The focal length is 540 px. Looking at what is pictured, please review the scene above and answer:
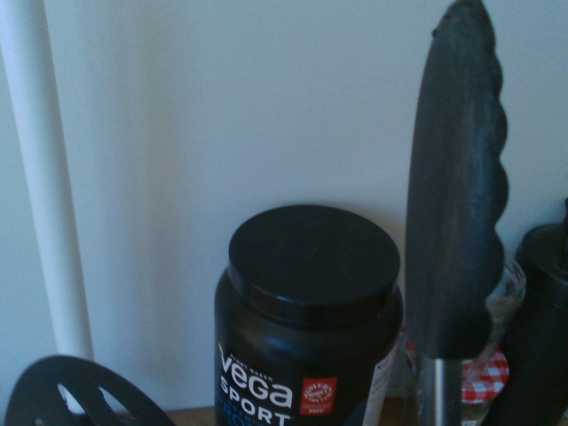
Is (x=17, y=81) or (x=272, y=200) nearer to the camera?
(x=17, y=81)

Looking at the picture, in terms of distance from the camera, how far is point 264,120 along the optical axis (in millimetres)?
391

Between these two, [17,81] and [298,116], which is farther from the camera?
[298,116]

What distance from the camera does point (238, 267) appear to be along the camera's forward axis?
13.51 inches

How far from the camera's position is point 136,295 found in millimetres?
460

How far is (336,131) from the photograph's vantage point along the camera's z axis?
40.7 centimetres

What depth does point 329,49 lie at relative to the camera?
1.216 feet

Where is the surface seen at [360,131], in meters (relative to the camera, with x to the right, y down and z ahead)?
(0.058, -0.058, 0.411)

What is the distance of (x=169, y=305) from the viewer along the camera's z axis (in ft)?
1.553

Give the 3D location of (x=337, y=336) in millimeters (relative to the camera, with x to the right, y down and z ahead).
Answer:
(33, 81, 337)

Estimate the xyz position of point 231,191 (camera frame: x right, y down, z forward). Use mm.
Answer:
(-42, -13, 420)

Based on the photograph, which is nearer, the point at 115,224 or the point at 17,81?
the point at 17,81

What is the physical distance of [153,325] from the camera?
1.583 ft

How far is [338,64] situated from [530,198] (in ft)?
0.761

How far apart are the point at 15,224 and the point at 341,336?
257 mm

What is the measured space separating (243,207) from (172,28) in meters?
0.147

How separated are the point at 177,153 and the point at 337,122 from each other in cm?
12.1

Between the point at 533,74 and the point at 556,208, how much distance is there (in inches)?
5.64

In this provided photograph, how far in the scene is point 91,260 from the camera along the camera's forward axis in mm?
431

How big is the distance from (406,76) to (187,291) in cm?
25.3

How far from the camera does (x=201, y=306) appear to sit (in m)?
0.482
